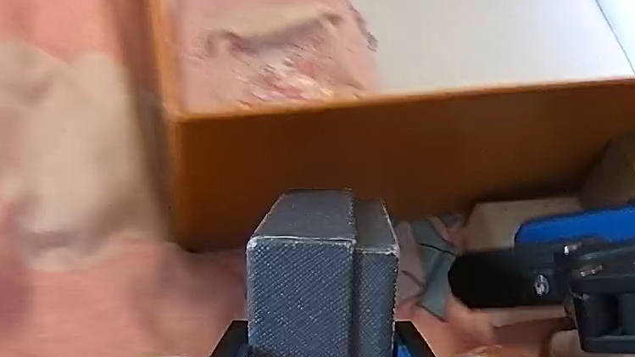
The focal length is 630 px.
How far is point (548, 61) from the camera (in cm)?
35.8
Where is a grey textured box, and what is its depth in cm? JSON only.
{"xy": [323, 260], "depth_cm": 12.6}
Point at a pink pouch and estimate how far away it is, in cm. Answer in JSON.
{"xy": [266, 26], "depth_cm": 25.4}
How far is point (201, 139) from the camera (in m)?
0.185
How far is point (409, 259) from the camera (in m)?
0.286
